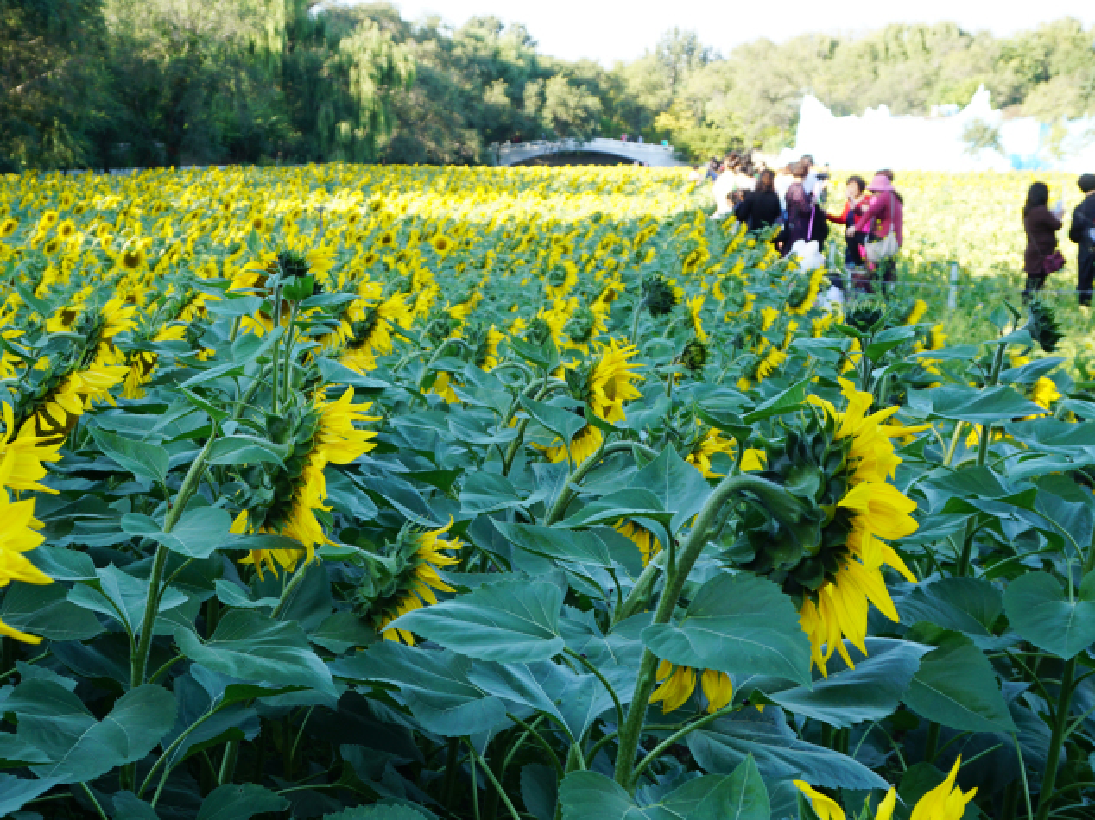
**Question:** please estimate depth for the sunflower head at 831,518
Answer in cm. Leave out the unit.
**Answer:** 99.9

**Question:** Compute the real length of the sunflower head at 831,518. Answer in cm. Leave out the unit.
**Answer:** 21.3

